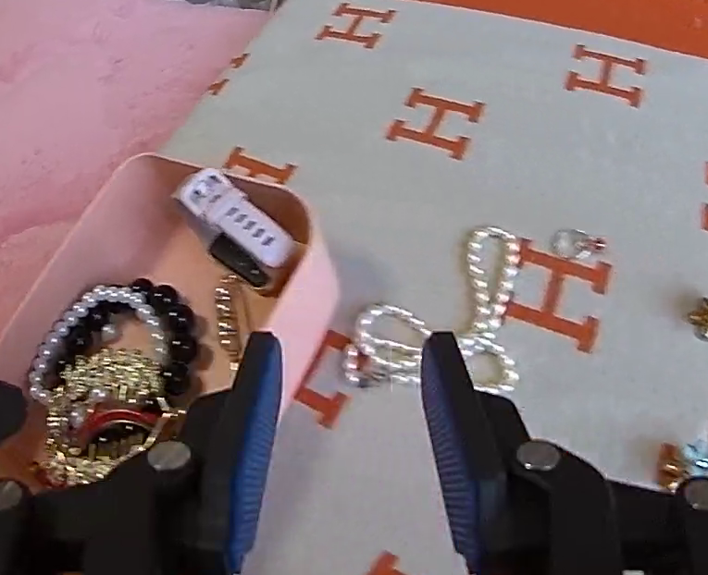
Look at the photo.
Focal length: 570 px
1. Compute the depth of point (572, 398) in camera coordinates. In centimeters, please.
about 21.5 cm
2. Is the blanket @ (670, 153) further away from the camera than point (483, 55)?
nope
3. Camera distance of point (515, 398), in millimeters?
about 221 mm
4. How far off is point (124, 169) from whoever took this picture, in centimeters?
about 27.5 cm
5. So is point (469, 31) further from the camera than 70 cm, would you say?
nope
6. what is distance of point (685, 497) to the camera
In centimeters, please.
about 6.8 cm
